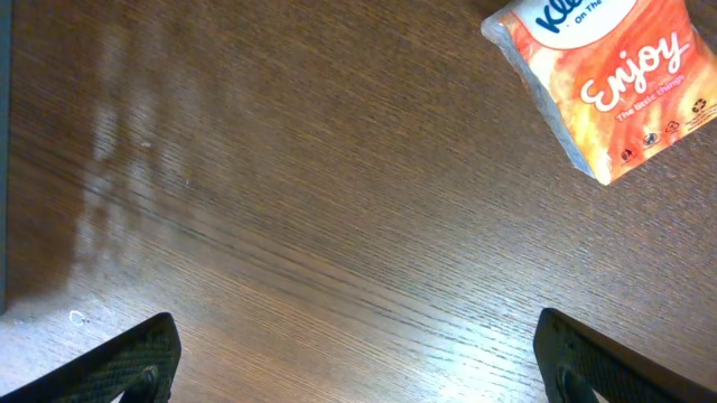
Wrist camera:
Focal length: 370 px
Q1. How far in front of the end effector tip, along its axis, is the packet located at x=611, y=57? Answer in a sentence.
A1. Along where the gripper points, the separation between its tips and the packet located at x=611, y=57 is 2.1 inches.

Q2. Sideways move to line up with the packet located at x=611, y=57, please. Answer in a sentence.
A2. The left/right displacement of the packet located at x=611, y=57 relative to the tool tip is 3.2 inches right.

Q3. In the gripper frame, how far must I translate up or down so I'm aligned with the packet located at x=611, y=57? Answer in a sentence.
A3. In the wrist camera image, the vertical offset of the packet located at x=611, y=57 from the gripper's pointing line is 2.5 inches up.

